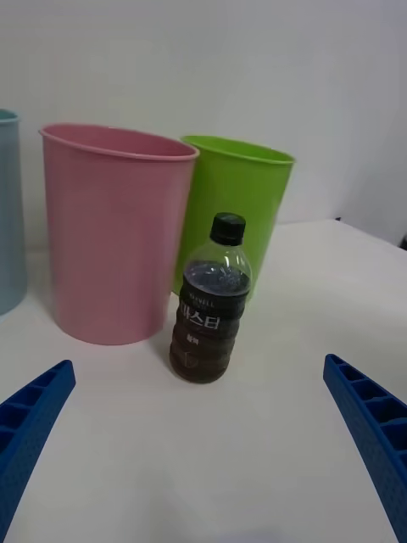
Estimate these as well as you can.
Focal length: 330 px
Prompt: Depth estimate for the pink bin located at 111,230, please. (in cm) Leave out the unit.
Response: 32.1

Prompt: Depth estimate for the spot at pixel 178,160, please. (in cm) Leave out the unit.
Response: 31.3

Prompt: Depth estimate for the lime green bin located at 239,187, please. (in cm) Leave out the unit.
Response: 41.3

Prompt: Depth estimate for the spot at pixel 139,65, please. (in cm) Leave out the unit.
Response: 51.2

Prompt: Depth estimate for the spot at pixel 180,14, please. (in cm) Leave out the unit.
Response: 50.8

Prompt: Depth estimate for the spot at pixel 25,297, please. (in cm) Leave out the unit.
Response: 44.0

